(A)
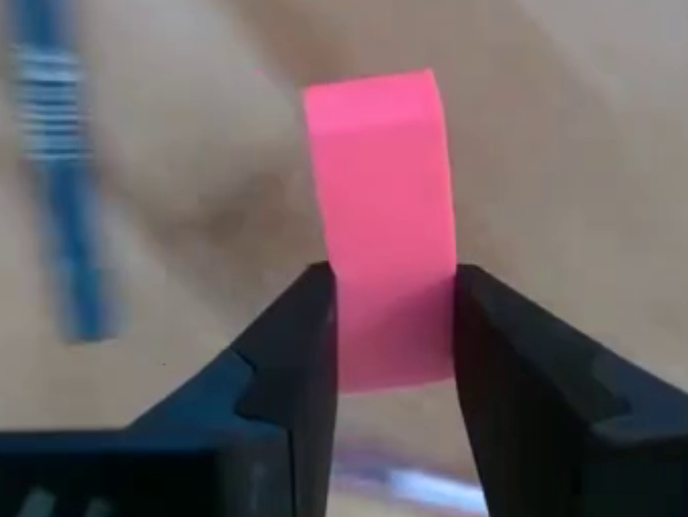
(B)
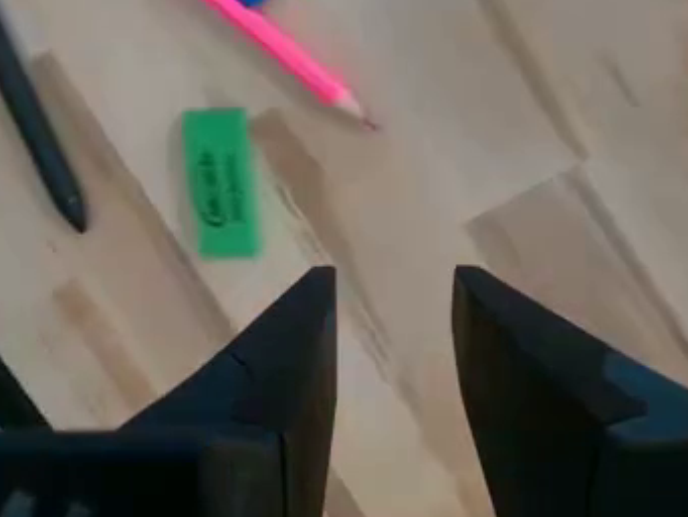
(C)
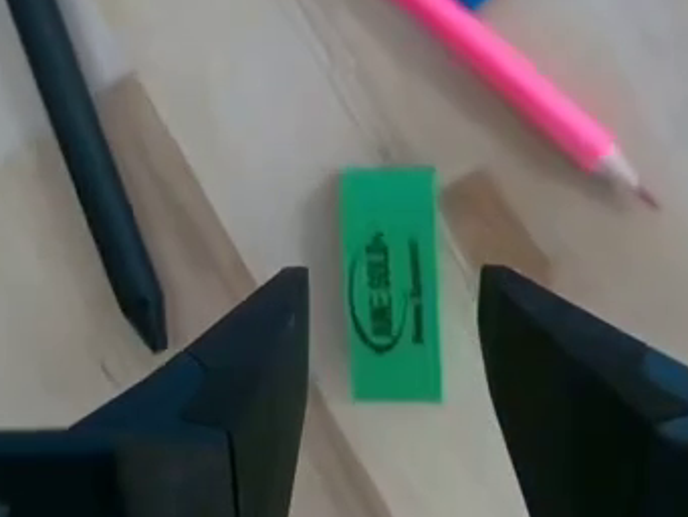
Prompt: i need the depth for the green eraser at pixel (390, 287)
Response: Roughly 137 mm.

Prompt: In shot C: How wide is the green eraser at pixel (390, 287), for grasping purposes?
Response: Roughly 20 mm.

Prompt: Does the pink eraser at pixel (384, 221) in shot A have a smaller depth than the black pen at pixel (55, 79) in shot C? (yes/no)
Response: Yes.

